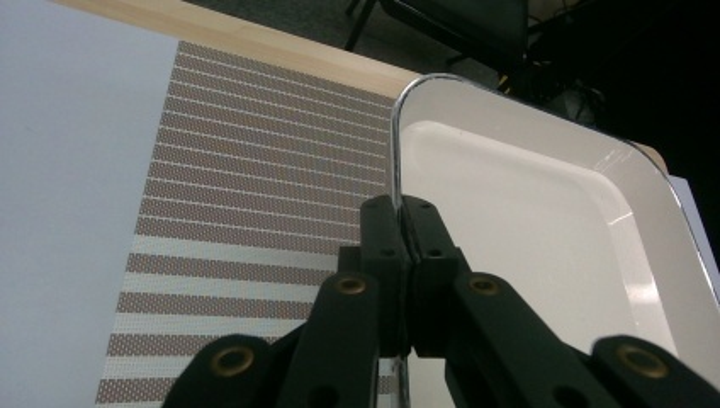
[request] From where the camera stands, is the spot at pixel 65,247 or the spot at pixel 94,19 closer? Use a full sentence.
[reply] Looking at the spot at pixel 65,247 and the spot at pixel 94,19, what sits nearer the lens is the spot at pixel 65,247.
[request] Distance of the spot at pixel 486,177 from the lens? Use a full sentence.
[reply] Seen from the camera, the spot at pixel 486,177 lies at a depth of 0.208 m.
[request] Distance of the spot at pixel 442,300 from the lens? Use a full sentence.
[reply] The depth at the spot at pixel 442,300 is 0.080 m.
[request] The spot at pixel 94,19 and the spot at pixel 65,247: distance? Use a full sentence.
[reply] As the crow flies, the spot at pixel 94,19 to the spot at pixel 65,247 is 0.162 m.
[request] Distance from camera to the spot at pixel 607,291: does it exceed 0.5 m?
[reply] no
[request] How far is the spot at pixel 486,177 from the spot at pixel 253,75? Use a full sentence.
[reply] distance from the spot at pixel 486,177 to the spot at pixel 253,75 is roughly 0.195 m
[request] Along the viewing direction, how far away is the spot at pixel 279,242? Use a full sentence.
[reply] The distance between the lens and the spot at pixel 279,242 is 0.254 m.
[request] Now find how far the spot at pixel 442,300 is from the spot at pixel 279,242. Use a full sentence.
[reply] Taking depth into account, the spot at pixel 279,242 and the spot at pixel 442,300 are 0.189 m apart.
